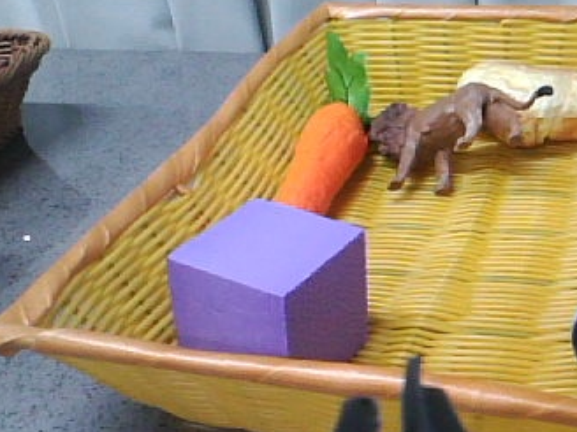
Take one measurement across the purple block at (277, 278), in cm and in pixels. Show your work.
True size ≈ 8.3 cm
Edge pixels: (170, 270), (366, 285)
Size in the image = sqrt((366 - 170)^2 + (285 - 270)^2) = 197 px
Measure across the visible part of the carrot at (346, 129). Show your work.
True size ≈ 3.6 cm
Edge pixels: (310, 118), (367, 136)
Size in the image = sqrt((367 - 310)^2 + (136 - 118)^2) = 60 px
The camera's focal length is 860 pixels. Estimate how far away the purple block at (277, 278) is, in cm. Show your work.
Distance from the camera = focal length * true size / size in the image = 860 * 8.3 / 197 = 36.2 cm
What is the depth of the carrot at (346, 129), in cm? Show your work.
Distance from the camera = focal length * true size / size in the image = 860 * 3.6 / 60 = 51.6 cm
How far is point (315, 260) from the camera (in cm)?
34.7
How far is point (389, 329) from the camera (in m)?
0.405
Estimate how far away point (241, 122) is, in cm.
50.8
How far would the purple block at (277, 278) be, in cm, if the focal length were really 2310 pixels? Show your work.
Distance from the camera = focal length * true size / size in the image = 2310 * 8.3 / 197 = 97.3 cm
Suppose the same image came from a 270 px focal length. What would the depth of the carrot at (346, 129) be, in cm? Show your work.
Distance from the camera = focal length * true size / size in the image = 270 * 3.6 / 60 = 16.2 cm
